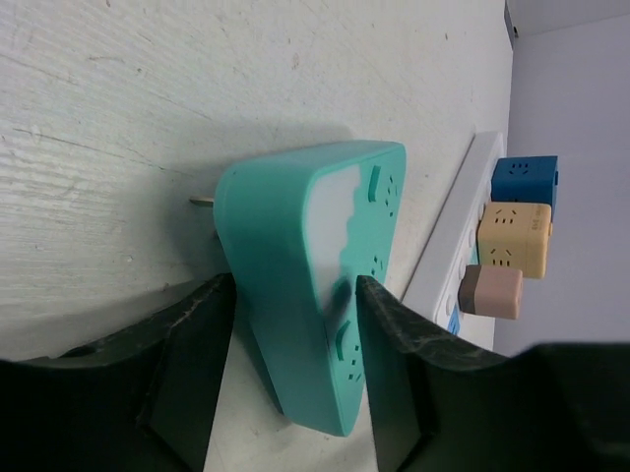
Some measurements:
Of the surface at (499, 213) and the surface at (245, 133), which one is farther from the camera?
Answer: Probably the surface at (499, 213).
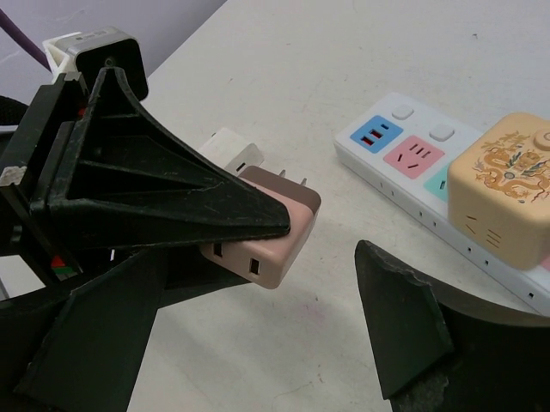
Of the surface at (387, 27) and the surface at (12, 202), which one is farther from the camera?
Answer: Probably the surface at (387, 27).
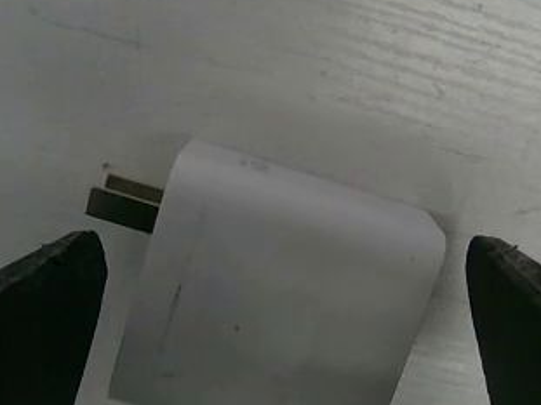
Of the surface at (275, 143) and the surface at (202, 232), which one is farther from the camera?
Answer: Probably the surface at (275, 143).
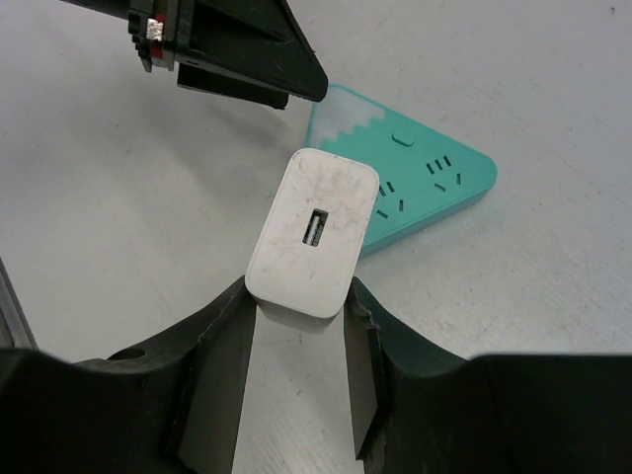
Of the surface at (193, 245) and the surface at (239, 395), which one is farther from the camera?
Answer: Probably the surface at (193, 245).
